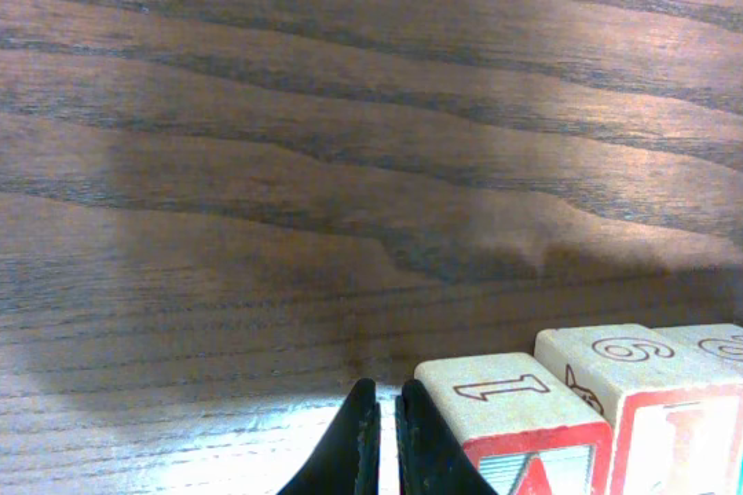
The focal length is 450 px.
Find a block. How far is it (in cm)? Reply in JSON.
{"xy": [533, 435], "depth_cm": 7.5}
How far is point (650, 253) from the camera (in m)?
0.109
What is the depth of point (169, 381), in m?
0.091
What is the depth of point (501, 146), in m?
0.096
